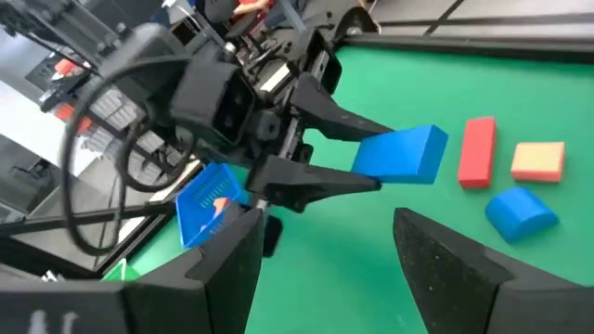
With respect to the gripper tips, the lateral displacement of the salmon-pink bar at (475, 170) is 6 inches to the right.
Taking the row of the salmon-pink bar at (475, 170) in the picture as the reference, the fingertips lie below it.
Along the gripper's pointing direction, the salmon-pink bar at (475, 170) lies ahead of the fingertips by 6 inches.
